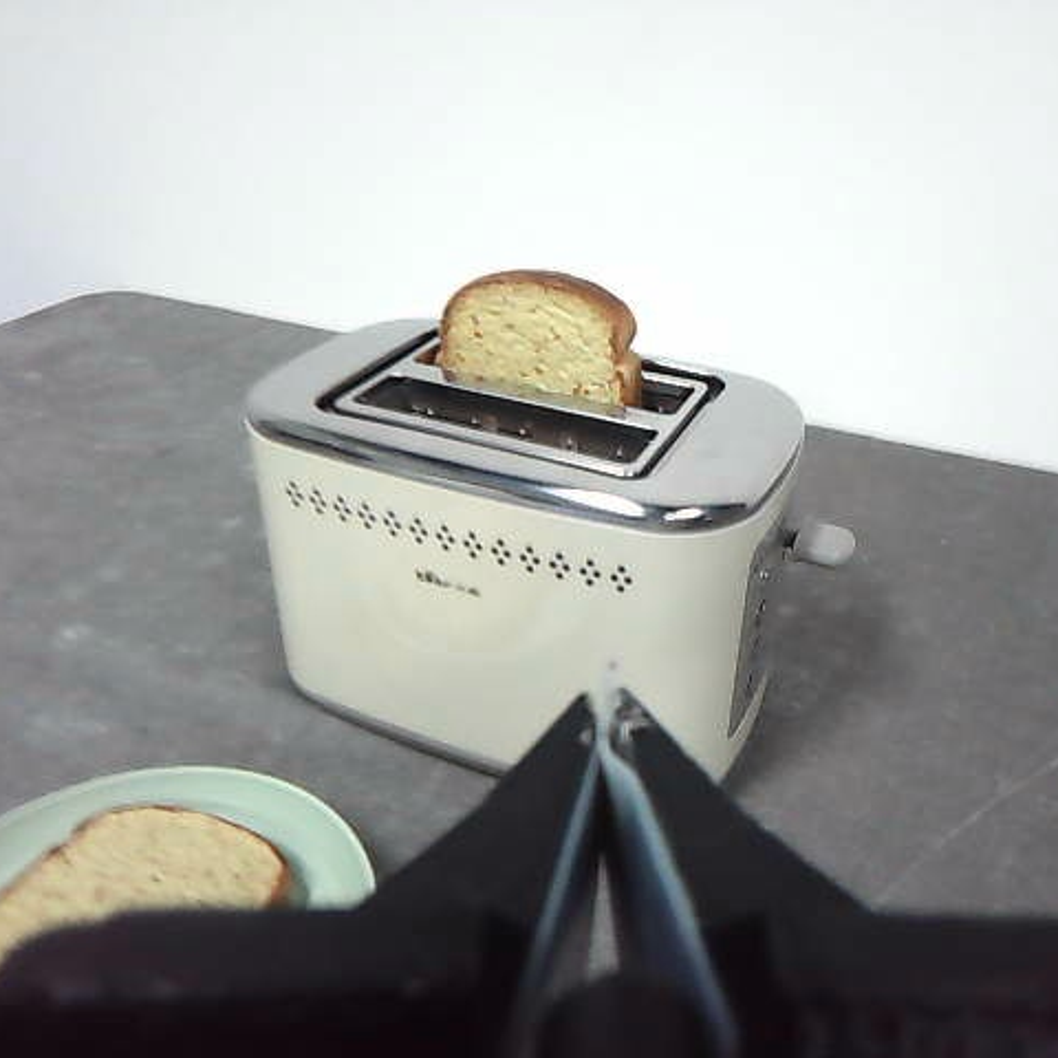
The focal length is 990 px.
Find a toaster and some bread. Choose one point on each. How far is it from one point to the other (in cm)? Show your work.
Toaster: at (488, 549), depth ≈ 41.7 cm
Bread: at (547, 331), depth ≈ 46.5 cm
Offset across the image ≈ 10.4 cm
Depth offset = 46.5 − 41.7 = 4.8 cm
Distance = √(offset across the image² + depth offset²) = √(10.4² + 4.8²) = 11.5 cm
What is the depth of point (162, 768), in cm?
50.1
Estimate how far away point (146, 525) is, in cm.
69.1
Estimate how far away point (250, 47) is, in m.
0.89
